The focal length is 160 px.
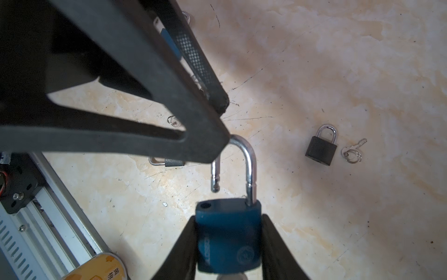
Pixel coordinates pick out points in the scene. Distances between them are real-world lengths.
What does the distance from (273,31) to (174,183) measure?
27.6cm

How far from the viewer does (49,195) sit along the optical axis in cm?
26.1

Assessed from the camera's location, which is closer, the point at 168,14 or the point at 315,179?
the point at 168,14

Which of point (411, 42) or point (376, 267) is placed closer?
point (376, 267)

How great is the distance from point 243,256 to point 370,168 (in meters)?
0.23

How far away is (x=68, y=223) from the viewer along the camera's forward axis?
0.25 m

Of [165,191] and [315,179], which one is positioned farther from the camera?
[165,191]

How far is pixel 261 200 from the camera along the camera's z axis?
0.22 metres

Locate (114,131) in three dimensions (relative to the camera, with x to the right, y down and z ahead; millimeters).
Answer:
(-37, -2, 52)

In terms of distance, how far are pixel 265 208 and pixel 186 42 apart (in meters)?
0.21

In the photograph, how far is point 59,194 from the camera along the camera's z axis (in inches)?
10.20

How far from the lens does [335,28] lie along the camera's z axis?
0.796 feet

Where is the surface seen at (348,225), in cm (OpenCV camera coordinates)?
(16.1, 11.0, 20.7)

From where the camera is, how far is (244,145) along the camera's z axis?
0.09m

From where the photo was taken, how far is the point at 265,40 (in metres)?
0.25

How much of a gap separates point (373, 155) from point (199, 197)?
251 millimetres

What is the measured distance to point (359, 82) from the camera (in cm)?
22.8

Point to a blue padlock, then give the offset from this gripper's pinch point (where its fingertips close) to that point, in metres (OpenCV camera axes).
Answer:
(228,239), offset (0.002, -0.001, -0.014)
